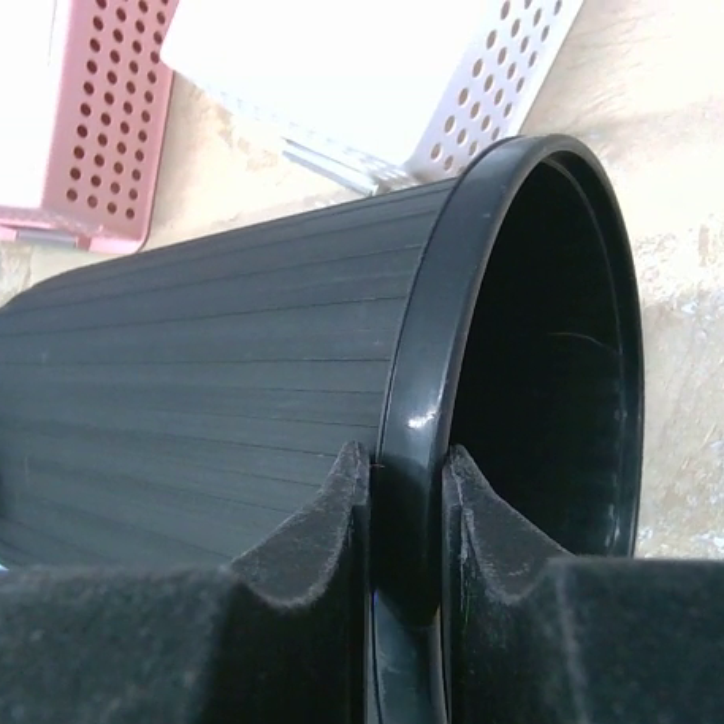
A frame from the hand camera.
**Question:** how far sideways is the white perforated rectangular basket at (384,91) from the tool tip
Answer in centimeters.
**Answer:** left 1.3 centimetres

